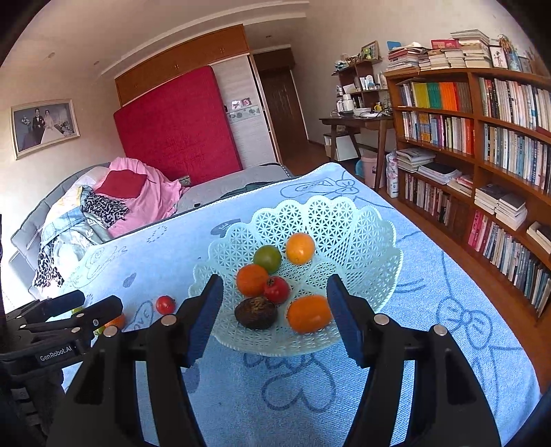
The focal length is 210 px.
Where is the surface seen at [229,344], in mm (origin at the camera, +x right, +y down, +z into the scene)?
(-31, 86, 134)

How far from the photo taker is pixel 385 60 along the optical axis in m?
1.320

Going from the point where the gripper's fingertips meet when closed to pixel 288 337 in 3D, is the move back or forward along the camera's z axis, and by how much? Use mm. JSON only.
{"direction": "forward", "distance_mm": 39}

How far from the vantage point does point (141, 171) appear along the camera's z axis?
1.766 metres

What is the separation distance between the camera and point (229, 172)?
9.858 ft

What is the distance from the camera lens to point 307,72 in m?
3.436

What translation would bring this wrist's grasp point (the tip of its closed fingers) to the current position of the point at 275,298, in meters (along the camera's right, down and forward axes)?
(0.002, 0.038, 0.077)

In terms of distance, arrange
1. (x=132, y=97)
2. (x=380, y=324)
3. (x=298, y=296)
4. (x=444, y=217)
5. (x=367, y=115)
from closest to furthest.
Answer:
1. (x=380, y=324)
2. (x=298, y=296)
3. (x=444, y=217)
4. (x=367, y=115)
5. (x=132, y=97)

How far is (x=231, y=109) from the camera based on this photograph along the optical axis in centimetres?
294.2

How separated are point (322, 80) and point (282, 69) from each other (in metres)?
2.151

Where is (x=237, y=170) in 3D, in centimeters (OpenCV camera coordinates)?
(-51.5, -81.8, 301.5)

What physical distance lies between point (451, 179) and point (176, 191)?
2392 mm

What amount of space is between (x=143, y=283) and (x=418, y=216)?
1.779 metres

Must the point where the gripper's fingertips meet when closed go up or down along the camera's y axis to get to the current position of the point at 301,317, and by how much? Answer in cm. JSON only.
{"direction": "down", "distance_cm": 4.1}

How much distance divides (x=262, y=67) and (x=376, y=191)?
4209mm

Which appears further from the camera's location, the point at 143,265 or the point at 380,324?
the point at 143,265

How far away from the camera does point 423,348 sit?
0.187 ft

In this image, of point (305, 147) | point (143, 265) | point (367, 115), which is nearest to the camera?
point (143, 265)

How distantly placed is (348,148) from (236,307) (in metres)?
2.843

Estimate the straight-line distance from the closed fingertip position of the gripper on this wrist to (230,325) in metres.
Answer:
0.085

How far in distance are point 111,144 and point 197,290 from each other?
11.303ft

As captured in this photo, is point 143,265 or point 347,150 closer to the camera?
point 143,265

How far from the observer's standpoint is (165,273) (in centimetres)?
32.2

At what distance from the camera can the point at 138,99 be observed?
93.85 inches

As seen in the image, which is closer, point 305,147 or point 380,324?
point 380,324

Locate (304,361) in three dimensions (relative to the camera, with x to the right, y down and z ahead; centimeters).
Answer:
(2.8, 11.9, 15.7)

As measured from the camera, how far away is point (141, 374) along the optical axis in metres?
0.165
